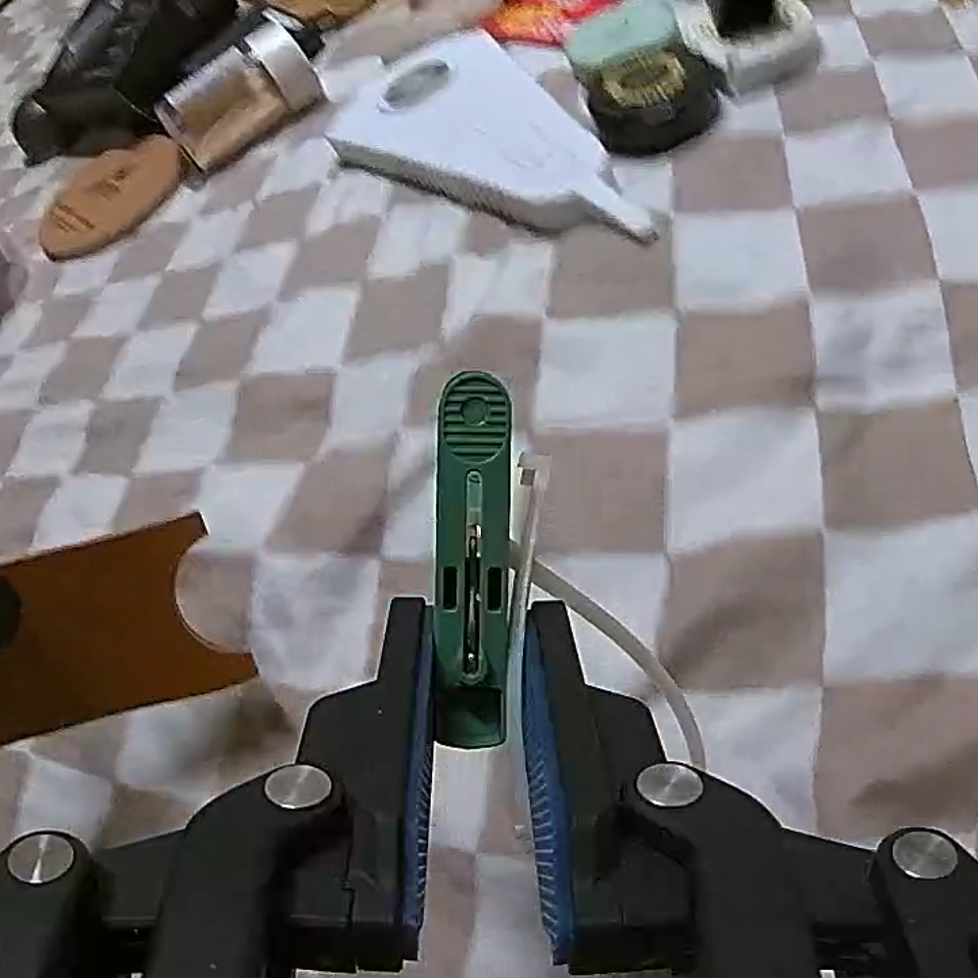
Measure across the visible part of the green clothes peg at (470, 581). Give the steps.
True size ~ 5.4 cm
Edge pixels: (467, 747), (475, 372)
Apparent size = sqrt((475 - 467)**2 + (747 - 372)**2) = 375 px
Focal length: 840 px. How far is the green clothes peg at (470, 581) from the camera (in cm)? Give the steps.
Depth = focal length * true size / apparent size = 840 * 5.4 / 375 = 12.1 cm
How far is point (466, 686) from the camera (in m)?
0.113
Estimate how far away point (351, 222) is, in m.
0.332
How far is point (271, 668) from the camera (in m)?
0.220
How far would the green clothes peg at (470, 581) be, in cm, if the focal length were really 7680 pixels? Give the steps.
Depth = focal length * true size / apparent size = 7680 * 5.4 / 375 = 110.6 cm
